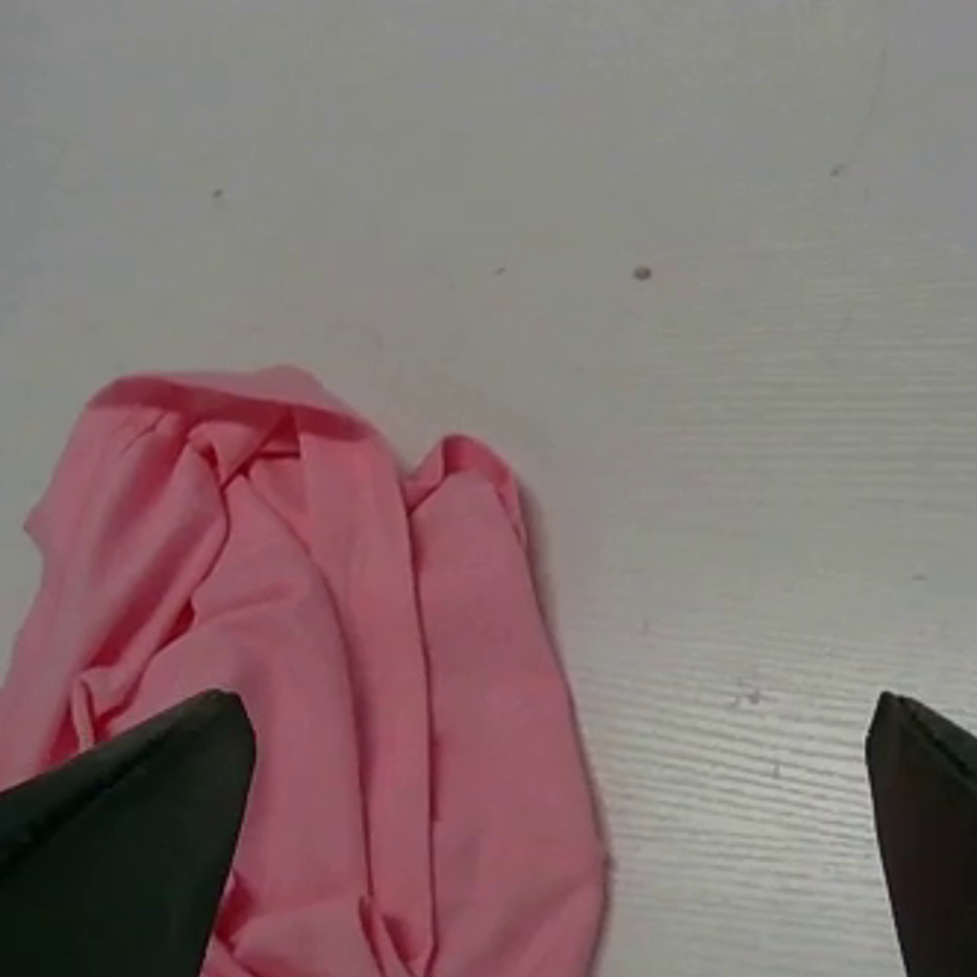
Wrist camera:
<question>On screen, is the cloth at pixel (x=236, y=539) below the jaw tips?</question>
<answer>No.</answer>
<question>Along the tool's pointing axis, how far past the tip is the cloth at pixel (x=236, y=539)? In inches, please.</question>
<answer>Around 6.7 inches forward.</answer>
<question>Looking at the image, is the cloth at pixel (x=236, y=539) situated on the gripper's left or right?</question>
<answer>I'm going with left.</answer>
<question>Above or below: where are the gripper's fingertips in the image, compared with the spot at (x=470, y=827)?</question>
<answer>In the image, the gripper's fingertips are above the spot at (x=470, y=827).</answer>
